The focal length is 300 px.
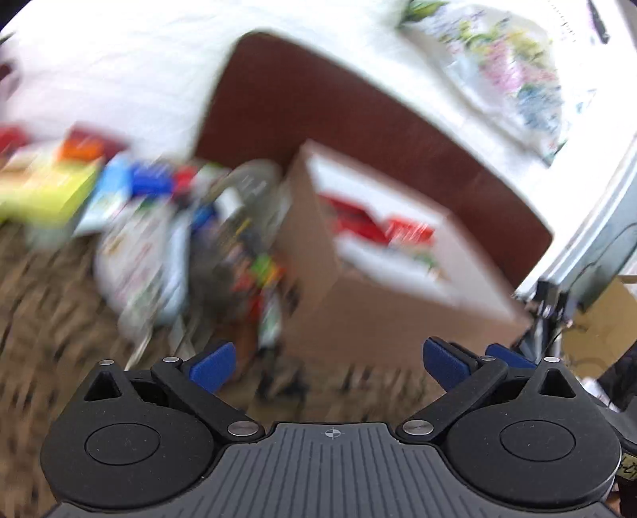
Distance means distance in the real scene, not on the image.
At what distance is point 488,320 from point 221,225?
0.301 metres

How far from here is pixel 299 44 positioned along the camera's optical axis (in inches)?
11.90

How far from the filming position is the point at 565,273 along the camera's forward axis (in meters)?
0.837

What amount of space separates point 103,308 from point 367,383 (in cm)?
26.0

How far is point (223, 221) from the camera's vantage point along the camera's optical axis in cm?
30.6

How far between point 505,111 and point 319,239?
43.5 cm

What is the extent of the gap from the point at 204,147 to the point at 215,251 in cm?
21.2

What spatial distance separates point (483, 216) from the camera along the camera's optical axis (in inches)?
22.01

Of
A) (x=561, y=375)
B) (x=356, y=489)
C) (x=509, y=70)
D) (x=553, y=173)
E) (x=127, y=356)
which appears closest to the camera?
(x=356, y=489)

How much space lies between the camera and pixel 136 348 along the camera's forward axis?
0.633 feet

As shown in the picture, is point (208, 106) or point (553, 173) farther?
point (553, 173)

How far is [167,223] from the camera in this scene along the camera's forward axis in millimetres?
233

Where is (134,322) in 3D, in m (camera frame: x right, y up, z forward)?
(-0.149, -0.040, 0.189)

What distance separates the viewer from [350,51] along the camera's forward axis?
1.092ft

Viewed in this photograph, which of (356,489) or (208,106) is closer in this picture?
(356,489)

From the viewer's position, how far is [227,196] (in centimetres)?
32.2

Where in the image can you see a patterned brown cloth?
[51,319]

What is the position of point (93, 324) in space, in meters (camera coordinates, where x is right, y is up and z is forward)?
(-0.190, -0.044, 0.180)

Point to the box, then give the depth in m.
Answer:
[378, 315], 0.237 m
